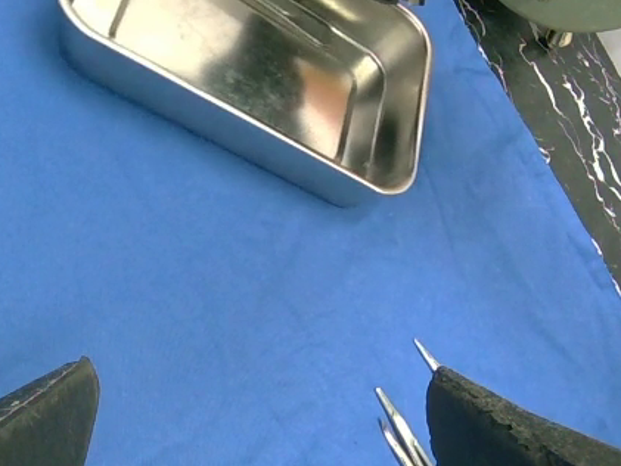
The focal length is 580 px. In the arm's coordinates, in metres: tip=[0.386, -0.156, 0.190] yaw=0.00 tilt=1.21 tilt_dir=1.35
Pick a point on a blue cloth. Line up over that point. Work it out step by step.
Blue cloth: at (8, 223)
Where the gripper would land: (98, 424)
Gap right in the image ≈ -0.054 m
Gap up in the image ≈ 0.099 m
Image right, in the arm's axes = (cos(yaw), sin(yaw)) = (cos(0.00), sin(0.00)) = (1.000, 0.000)
Image up, in the arm's axes = (-sin(yaw), cos(yaw)) = (0.000, 1.000)
Move = gap right × image right + gap up × image up = -0.054 × (1.000, 0.000) + 0.099 × (0.000, 1.000) = (-0.054, 0.099) m
Target = tip + move = (0.386, -0.156) + (-0.054, 0.099) = (0.332, -0.057) m
Distance to move = √((-0.054)² + 0.099²) = 0.113 m
Lined up before moving (within 0.02 m)? 0.113 ≥ 0.02, so no
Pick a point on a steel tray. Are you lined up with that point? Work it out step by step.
Steel tray: at (300, 74)
Where the gripper would land: (98, 424)
Gap right in the image ≈ 0.121 m
Gap up in the image ≈ 0.252 m
Image right, in the arm's axes = (cos(yaw), sin(yaw)) = (cos(0.00), sin(0.00)) = (1.000, 0.000)
Image up, in the arm's axes = (-sin(yaw), cos(yaw)) = (0.000, 1.000)
Move = gap right × image right + gap up × image up = 0.121 × (1.000, 0.000) + 0.252 × (0.000, 1.000) = (0.121, 0.252) m
Target = tip + move = (0.386, -0.156) + (0.121, 0.252) = (0.507, 0.096) m
Distance to move = √(0.121² + 0.252²) = 0.280 m
Lined up (within 0.02 m)? 0.280 ≥ 0.02, so no
